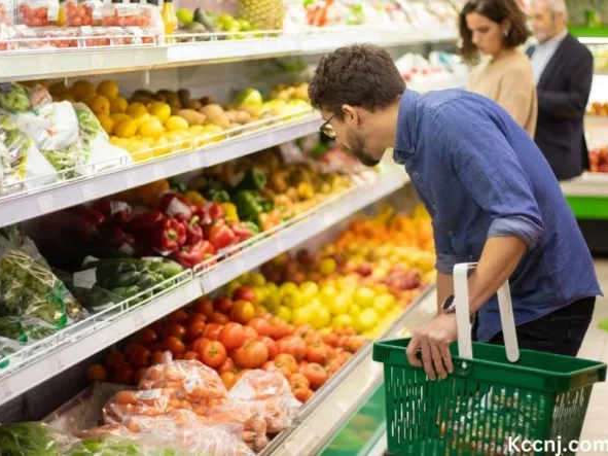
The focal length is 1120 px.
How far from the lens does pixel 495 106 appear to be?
275 cm

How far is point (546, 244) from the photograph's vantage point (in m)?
2.86

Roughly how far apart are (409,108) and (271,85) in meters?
3.59

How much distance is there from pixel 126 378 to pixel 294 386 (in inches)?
25.7

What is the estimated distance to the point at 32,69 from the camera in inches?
109

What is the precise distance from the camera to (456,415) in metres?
2.48

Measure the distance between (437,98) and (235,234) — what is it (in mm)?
2041

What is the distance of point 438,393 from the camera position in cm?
249

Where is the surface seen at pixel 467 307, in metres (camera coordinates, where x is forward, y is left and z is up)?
(2.42, -0.35, -0.17)

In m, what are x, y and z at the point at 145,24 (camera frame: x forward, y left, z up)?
(3.53, 0.50, 0.64)

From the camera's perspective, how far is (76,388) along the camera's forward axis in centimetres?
426

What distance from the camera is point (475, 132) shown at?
2.54 metres

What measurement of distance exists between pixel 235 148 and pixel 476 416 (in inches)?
79.5

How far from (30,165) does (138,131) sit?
1.24 m

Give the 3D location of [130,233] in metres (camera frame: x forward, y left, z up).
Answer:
(4.17, 0.65, -0.02)

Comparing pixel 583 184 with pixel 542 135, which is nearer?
pixel 542 135

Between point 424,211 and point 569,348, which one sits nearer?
point 569,348

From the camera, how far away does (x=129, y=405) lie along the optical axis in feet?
12.3

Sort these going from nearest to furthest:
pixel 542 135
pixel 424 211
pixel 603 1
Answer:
1. pixel 542 135
2. pixel 424 211
3. pixel 603 1

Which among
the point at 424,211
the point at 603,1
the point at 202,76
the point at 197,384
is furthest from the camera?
the point at 603,1

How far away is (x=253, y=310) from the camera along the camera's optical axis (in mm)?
4981

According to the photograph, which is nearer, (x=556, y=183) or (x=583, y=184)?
(x=556, y=183)

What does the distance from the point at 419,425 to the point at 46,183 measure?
114 cm
